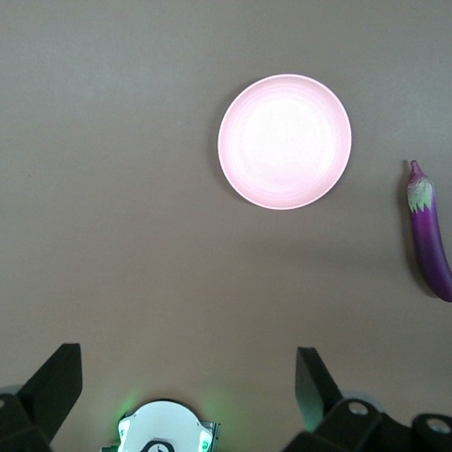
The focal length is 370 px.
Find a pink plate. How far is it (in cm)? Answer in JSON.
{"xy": [284, 141], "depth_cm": 56.4}
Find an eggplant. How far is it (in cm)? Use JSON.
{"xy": [432, 236], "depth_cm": 56.6}
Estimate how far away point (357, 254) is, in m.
0.61
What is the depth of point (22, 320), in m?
0.69
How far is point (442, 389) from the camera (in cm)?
67.7
